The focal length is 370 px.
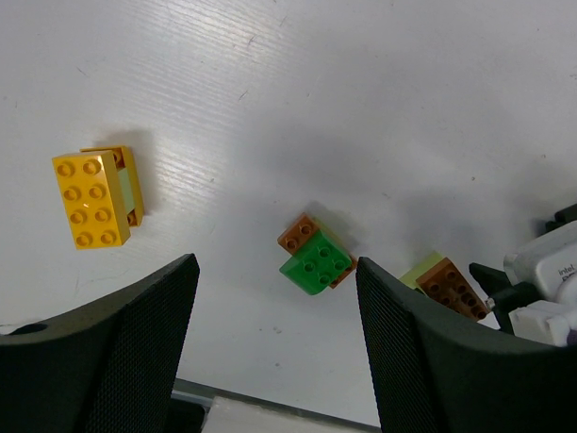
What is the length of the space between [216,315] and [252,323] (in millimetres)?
34

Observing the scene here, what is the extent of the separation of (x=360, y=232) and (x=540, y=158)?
0.549 feet

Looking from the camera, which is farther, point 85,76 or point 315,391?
point 315,391

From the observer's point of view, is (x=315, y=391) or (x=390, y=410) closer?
(x=390, y=410)

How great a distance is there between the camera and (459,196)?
0.32m

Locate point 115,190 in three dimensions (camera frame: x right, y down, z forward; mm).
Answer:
(-118, -18, 250)

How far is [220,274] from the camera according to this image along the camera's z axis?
0.33m

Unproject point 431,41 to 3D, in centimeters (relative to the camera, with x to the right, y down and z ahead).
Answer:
(10.9, -13.4, 27.9)

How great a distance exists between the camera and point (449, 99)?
0.29m

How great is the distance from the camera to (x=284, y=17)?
26.7cm

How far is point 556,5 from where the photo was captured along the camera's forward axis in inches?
10.89

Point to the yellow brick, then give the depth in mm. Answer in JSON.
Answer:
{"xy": [91, 198], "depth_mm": 239}

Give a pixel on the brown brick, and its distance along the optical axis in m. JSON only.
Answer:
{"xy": [445, 282], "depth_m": 0.292}

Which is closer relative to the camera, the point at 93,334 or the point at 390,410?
the point at 93,334

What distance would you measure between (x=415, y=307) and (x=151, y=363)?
7.4cm

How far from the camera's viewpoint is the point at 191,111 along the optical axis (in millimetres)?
283

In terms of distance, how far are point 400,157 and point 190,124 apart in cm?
17.1

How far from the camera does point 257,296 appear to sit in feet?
1.11

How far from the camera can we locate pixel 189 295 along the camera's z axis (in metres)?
0.14
